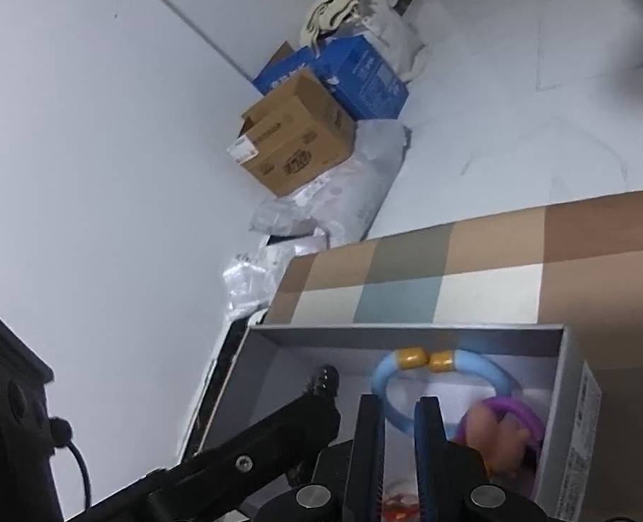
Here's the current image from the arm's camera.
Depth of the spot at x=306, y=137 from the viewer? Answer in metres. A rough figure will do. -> 1.06 meters.
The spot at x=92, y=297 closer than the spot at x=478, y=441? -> No.
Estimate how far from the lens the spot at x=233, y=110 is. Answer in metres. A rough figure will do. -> 1.23 meters.
